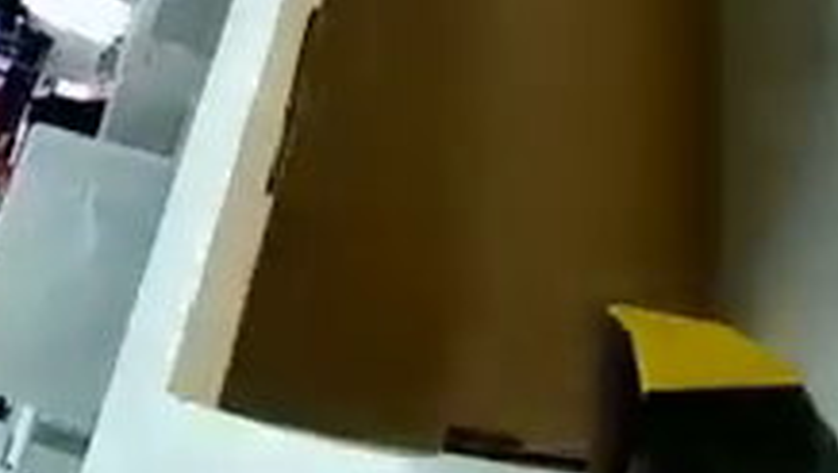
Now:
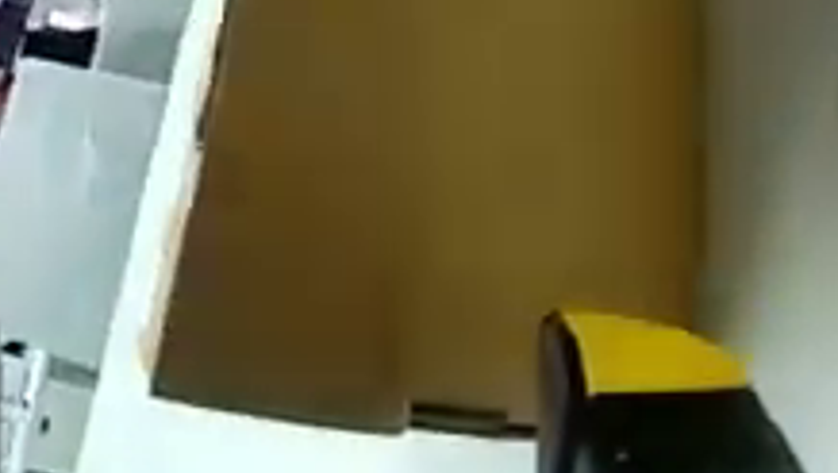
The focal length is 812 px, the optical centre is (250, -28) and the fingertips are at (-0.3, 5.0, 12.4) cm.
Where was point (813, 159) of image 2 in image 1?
[810, 201]
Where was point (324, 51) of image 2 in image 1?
[370, 103]
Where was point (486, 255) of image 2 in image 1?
[515, 280]
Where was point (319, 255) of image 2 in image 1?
[363, 280]
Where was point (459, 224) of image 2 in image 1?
[490, 254]
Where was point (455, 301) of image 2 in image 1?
[490, 329]
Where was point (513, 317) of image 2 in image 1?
[538, 345]
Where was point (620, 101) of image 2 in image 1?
[634, 153]
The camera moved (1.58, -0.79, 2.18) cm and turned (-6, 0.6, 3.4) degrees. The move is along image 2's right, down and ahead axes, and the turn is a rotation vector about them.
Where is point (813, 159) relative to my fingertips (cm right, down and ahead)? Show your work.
Match in image 1: (810, 201)
Lens distortion: too large to triangulate
Estimated depth ≈ 13.3 cm
Right of the camera ≈ 11.5 cm
Down from the camera ≈ 3.8 cm
From the fingertips = (right, down, depth) - fingertips = (11.5, 3.8, 13.3) - (-0.3, 5.0, 12.4) = (11.8, -1.2, 0.9) cm
If I closed now, would that point be between the fingertips? no
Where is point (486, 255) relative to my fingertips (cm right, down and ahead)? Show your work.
Match in image 1: (515, 280)
Lens distortion: too large to triangulate
Estimated depth ≈ 13.9 cm
Right of the camera ≈ 4.4 cm
Down from the camera ≈ 5.2 cm
From the fingertips = (right, down, depth) - fingertips = (4.4, 5.2, 13.9) - (-0.3, 5.0, 12.4) = (4.7, 0.2, 1.5) cm
If I closed now, would that point be between the fingertips? maybe
